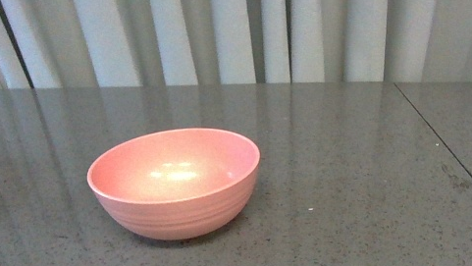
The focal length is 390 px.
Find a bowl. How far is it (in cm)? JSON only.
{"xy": [171, 185], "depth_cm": 37.6}
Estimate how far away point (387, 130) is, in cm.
52.3
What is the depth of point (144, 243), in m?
0.317
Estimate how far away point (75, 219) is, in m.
0.348
